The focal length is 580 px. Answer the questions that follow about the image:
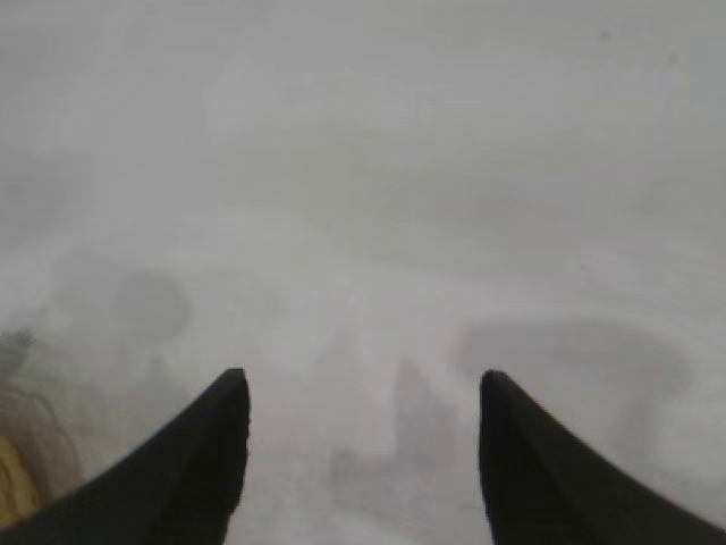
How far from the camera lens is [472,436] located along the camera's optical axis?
0.239 meters

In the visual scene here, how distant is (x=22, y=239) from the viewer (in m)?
0.356

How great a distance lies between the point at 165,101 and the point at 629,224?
0.893 feet

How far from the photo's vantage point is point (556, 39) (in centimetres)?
29.6

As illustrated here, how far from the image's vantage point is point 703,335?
0.751ft

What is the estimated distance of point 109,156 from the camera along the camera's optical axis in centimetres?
35.7

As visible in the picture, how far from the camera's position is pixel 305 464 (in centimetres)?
25.8

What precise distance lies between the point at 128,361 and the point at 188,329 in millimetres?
37

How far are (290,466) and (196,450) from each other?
183 millimetres

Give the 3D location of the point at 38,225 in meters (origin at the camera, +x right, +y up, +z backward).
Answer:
(-0.199, 0.021, -0.355)

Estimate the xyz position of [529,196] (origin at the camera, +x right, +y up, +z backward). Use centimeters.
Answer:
(7.6, 2.9, -27.1)

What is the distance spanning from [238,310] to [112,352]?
0.246 feet

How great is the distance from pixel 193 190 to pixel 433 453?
0.194 metres

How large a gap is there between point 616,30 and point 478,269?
0.140 m

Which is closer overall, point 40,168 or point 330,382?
point 330,382

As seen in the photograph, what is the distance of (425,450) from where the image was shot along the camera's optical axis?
0.797ft

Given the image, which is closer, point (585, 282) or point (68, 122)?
point (585, 282)

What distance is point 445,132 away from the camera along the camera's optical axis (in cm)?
29.8

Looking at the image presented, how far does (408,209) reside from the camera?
285 mm

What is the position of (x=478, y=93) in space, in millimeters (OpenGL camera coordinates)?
(57, 85, -300)
